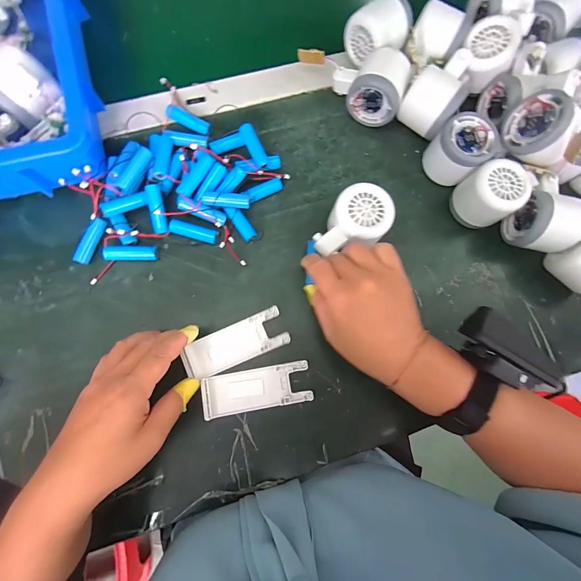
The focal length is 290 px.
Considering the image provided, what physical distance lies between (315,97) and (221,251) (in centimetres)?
22.6

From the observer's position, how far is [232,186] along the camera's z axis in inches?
12.70

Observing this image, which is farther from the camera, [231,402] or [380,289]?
[231,402]

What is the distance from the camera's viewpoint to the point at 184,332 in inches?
10.80

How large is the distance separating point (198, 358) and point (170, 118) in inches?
10.60

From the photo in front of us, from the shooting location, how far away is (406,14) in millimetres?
320

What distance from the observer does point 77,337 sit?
30.0cm

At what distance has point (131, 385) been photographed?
22.4 centimetres

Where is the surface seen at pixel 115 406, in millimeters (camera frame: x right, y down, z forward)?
(-127, 84, 214)

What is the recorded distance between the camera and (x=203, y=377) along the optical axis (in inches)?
11.55

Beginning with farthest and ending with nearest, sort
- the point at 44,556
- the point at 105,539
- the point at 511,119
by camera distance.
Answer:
the point at 511,119
the point at 105,539
the point at 44,556

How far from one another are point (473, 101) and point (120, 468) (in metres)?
0.523

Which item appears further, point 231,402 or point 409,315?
point 231,402

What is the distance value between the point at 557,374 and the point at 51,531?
455mm

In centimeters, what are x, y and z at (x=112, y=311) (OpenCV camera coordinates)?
(-18.7, 2.2, 30.9)

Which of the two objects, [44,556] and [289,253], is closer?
[44,556]

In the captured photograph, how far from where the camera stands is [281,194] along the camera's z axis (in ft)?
1.116

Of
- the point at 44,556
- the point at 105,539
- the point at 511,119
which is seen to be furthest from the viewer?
the point at 511,119

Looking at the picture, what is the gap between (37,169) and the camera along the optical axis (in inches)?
10.71

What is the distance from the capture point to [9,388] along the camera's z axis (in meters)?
0.288

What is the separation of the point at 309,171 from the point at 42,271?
308 mm

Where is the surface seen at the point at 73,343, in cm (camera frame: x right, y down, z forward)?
(-22.1, 5.5, 30.0)

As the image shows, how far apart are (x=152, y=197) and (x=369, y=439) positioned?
1.102ft
